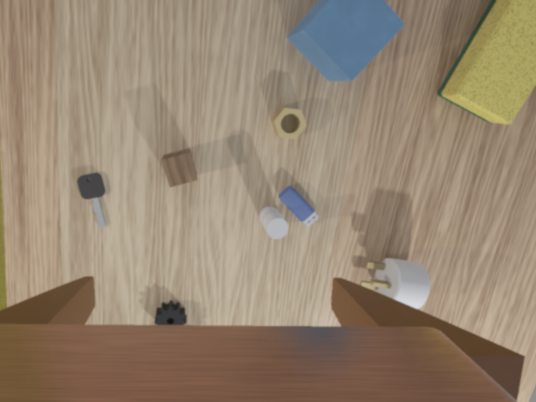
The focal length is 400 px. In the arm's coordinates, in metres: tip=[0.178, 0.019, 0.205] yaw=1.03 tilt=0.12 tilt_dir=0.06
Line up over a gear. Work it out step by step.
Gear: pixel (170, 314)
Spot straight below the gripper: (198, 176)
Error right in the picture: about -0.029 m
Error up in the picture: about -0.136 m
Picture right, in the arm's axes = (cos(yaw), sin(yaw)) = (cos(1.03), sin(1.03)) = (0.515, 0.857)
Picture up, in the arm's axes = (-sin(yaw), cos(yaw)) = (-0.857, 0.515)
Move = error right * picture right + error up * picture up = -0.029 * (0.515, 0.857) + (-0.136) * (-0.857, 0.515) = (0.102, -0.095) m
Goal = tip + move = (0.178, 0.019) + (0.102, -0.095) = (0.280, -0.076) m
Length of the move = sqrt(0.102^2 + (-0.095)^2) = 0.139 m
Lined up before moving (within 0.02 m)? 0.139 >= 0.02, so no
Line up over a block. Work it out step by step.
Block: pixel (179, 168)
Spot straight below the gripper: (198, 176)
Error right in the picture: about -0.016 m
Error up in the picture: about 0.014 m
Picture right, in the arm's axes = (cos(yaw), sin(yaw)) = (cos(1.03), sin(1.03)) = (0.515, 0.857)
Picture up, in the arm's axes = (-sin(yaw), cos(yaw)) = (-0.857, 0.515)
Move = error right * picture right + error up * picture up = -0.016 * (0.515, 0.857) + 0.014 * (-0.857, 0.515) = (-0.020, -0.007) m
Goal = tip + move = (0.178, 0.019) + (-0.020, -0.007) = (0.158, 0.012) m
Length of the move = sqrt((-0.020)^2 + (-0.007)^2) = 0.021 m
Lined up before moving (within 0.02 m)? 0.021 >= 0.02, so no
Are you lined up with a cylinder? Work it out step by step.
Cylinder: pixel (273, 222)
Spot straight below the gripper: (198, 176)
Error right in the picture: about 0.065 m
Error up in the picture: about -0.034 m
Picture right, in the arm's axes = (cos(yaw), sin(yaw)) = (cos(1.03), sin(1.03)) = (0.515, 0.857)
Picture up, in the arm's axes = (-sin(yaw), cos(yaw)) = (-0.857, 0.515)
Move = error right * picture right + error up * picture up = 0.065 * (0.515, 0.857) + (-0.034) * (-0.857, 0.515) = (0.063, 0.038) m
Goal = tip + move = (0.178, 0.019) + (0.063, 0.038) = (0.241, 0.057) m
Length of the move = sqrt(0.063^2 + 0.038^2) = 0.074 m
Lined up (within 0.02 m)? 0.074 >= 0.02, so no
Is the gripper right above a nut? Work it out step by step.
Nut: pixel (296, 128)
Spot straight below the gripper: (198, 176)
Error right in the picture: about 0.088 m
Error up in the picture: about 0.044 m
Picture right, in the arm's axes = (cos(yaw), sin(yaw)) = (cos(1.03), sin(1.03)) = (0.515, 0.857)
Picture up, in the arm's axes = (-sin(yaw), cos(yaw)) = (-0.857, 0.515)
Move = error right * picture right + error up * picture up = 0.088 * (0.515, 0.857) + 0.044 * (-0.857, 0.515) = (0.008, 0.098) m
Goal = tip + move = (0.178, 0.019) + (0.008, 0.098) = (0.186, 0.117) m
Length of the move = sqrt(0.008^2 + 0.098^2) = 0.098 m
Lined up (within 0.02 m)? 0.098 >= 0.02, so no
